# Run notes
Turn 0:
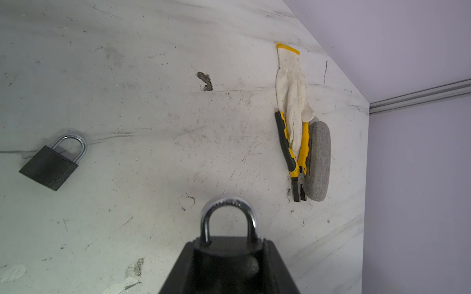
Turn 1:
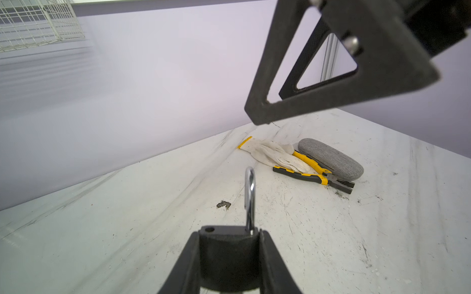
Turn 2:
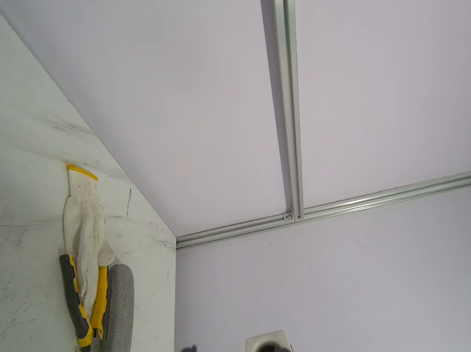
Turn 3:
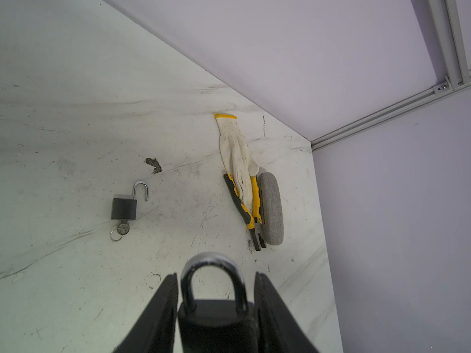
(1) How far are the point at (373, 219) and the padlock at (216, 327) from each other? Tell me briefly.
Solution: Roughly 72.1 cm.
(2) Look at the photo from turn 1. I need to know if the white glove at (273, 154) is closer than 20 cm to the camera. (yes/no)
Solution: No
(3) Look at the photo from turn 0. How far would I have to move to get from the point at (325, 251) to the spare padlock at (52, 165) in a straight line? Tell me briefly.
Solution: 50.1 cm or so.
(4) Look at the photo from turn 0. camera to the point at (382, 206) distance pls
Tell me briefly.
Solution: It's about 60.9 cm away.
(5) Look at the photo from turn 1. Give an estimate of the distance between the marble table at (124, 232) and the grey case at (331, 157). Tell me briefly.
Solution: My estimate is 48.4 cm.
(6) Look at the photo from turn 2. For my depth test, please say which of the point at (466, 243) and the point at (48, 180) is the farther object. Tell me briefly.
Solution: That would be the point at (466, 243).
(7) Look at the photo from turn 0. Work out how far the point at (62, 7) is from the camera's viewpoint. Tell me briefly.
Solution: That's 19.8 cm.
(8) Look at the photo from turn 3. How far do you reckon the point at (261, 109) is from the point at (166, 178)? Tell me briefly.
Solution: About 39.6 cm.
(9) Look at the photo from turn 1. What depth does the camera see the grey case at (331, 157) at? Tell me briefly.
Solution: Looks like 41.6 cm.
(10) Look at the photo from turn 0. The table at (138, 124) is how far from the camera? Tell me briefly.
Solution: Around 23.3 cm.
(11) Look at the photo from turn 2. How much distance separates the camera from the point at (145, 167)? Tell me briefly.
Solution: 68.4 cm or so.
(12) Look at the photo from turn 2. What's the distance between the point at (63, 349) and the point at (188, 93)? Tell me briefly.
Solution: Looks like 42.8 cm.
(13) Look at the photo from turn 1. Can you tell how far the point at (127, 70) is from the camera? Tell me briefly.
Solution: Roughly 43.2 cm.
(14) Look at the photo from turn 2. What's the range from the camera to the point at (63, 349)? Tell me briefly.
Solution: The point at (63, 349) sits about 37.1 cm away.
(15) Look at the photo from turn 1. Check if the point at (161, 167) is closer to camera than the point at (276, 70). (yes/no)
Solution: No
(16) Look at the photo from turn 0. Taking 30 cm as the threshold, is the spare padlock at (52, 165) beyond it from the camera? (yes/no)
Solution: No
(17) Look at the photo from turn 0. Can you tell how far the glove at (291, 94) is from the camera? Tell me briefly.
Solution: Roughly 38.8 cm from the viewpoint.
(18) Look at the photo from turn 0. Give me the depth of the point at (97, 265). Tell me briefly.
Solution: Somewhere near 19.8 cm.
